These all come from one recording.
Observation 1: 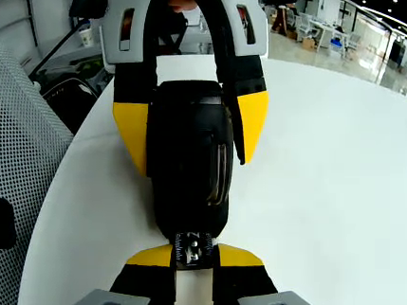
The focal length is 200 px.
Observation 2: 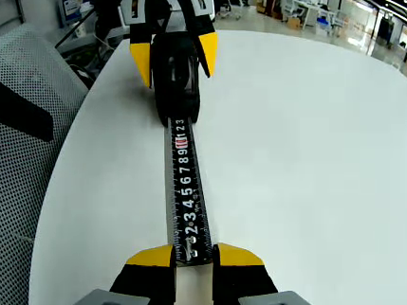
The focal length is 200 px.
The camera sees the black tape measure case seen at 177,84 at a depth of 18.7 cm.
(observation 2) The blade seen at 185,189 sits 14.8 cm from the camera.
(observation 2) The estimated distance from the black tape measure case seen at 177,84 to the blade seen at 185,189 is 10.3 cm.
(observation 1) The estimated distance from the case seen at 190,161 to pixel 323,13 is 572.4 cm.
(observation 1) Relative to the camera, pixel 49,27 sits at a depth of 152.9 cm.
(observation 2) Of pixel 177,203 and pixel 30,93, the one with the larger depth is pixel 30,93.
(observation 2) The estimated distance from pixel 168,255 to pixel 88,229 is 8.7 cm.
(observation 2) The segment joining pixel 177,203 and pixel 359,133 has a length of 24.6 cm.
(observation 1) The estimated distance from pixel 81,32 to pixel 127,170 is 106.2 cm.
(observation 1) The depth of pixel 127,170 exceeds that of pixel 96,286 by 7.8 cm.
